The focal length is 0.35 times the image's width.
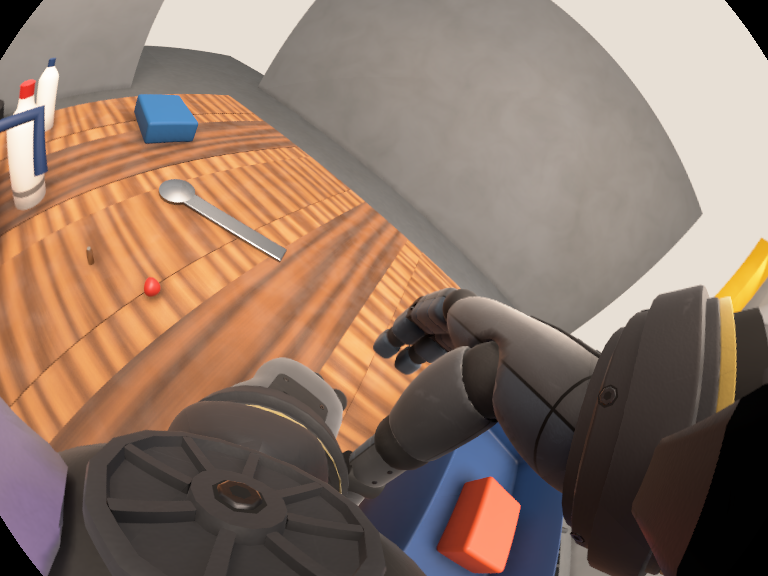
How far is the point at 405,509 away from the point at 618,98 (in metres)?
3.081

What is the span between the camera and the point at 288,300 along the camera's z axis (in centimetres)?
39.5

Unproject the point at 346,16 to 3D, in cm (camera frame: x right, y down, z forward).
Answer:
(-36.9, -266.8, 165.9)

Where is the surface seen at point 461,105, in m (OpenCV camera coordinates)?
(0.676, -1.591, 1.905)

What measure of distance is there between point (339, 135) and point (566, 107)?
2169mm

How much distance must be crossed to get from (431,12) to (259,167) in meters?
2.490

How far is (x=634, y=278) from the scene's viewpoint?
6.665ft

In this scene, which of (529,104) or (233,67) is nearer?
(529,104)

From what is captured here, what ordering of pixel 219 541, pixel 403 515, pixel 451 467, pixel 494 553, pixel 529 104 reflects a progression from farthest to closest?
pixel 529 104, pixel 451 467, pixel 494 553, pixel 403 515, pixel 219 541

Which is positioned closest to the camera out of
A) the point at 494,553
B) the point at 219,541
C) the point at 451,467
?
the point at 219,541

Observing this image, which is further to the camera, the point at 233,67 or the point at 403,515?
the point at 233,67

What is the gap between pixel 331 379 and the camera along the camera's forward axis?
0.359 meters

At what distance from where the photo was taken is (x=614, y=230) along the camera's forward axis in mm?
1928

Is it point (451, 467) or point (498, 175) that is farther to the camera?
point (498, 175)

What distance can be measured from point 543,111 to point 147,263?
2682mm

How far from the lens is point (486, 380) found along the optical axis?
0.207 feet

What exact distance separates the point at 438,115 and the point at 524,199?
108.2cm

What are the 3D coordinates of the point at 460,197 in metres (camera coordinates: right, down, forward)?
(0.706, -0.835, 2.319)

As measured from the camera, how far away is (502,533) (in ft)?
0.834

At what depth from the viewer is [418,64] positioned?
5.924 ft

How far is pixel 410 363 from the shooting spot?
171 millimetres

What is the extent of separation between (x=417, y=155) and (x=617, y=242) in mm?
2197

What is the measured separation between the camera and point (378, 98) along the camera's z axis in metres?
2.063
